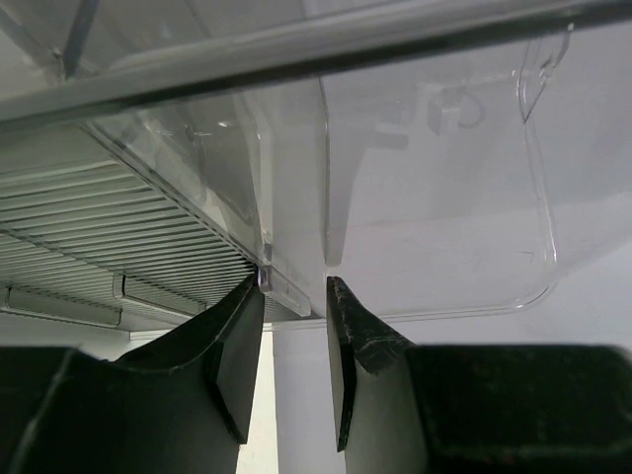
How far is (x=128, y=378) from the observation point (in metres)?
0.045

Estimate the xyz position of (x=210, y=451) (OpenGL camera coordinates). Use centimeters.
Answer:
(-1.9, -4.2, -7.6)

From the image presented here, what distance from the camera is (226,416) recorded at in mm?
84

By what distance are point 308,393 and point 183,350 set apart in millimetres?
680

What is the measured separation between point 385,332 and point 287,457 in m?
0.694

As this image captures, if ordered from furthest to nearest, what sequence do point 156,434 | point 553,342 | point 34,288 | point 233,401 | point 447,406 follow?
point 553,342, point 34,288, point 233,401, point 156,434, point 447,406

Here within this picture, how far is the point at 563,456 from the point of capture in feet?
0.094

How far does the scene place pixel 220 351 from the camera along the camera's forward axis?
0.079 metres

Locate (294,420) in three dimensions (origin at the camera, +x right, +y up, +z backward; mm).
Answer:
(-25, -324, -697)

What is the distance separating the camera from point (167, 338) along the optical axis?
86mm

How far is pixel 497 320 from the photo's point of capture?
0.675m

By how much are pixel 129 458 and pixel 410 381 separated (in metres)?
0.037

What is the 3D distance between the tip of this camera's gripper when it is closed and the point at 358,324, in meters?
0.058

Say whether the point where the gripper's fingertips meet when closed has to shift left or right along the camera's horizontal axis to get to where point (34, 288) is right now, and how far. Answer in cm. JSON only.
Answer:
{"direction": "left", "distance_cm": 10.3}

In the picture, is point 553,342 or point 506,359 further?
point 553,342

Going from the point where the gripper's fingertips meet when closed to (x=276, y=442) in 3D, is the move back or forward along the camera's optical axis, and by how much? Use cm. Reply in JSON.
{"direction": "forward", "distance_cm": 50.8}

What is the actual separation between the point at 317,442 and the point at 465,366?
0.734 meters

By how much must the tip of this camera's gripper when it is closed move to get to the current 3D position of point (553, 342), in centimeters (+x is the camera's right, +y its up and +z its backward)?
(41.9, -15.4, -49.8)

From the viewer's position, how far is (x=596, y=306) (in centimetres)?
64.9

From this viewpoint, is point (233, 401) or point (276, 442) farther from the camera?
point (276, 442)

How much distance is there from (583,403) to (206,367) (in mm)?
58

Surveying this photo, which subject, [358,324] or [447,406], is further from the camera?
[358,324]

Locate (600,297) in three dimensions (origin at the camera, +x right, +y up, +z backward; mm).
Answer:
(497, -97, -652)

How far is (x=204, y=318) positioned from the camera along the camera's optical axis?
0.099 m

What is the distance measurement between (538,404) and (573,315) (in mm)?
767

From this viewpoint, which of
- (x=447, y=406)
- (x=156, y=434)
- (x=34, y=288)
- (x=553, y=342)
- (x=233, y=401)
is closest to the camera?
(x=447, y=406)

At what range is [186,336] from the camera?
0.086 m
